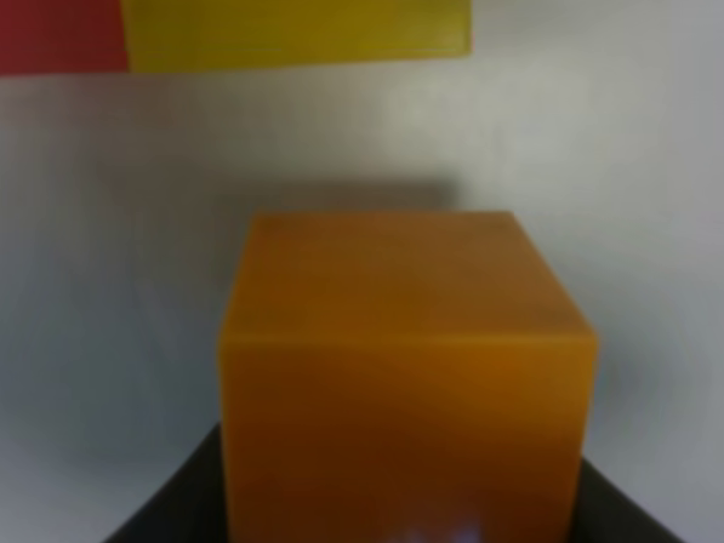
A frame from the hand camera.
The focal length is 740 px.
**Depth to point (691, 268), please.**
From the look of it, point (691, 268) is 5.5 in from the camera.

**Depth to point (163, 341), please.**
From the look of it, point (163, 341) is 5.6 in from the camera.

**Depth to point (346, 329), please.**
From the look of it, point (346, 329) is 3.1 in from the camera.

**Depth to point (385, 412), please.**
From the look of it, point (385, 412) is 3.2 in from the camera.

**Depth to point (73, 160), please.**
From the look of it, point (73, 160) is 5.0 in from the camera.

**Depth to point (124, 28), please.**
From the look of it, point (124, 28) is 3.5 in from the camera.

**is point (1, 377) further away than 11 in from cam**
No.

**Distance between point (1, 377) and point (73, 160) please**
Taking depth into account, point (1, 377) and point (73, 160) are 1.8 in apart.

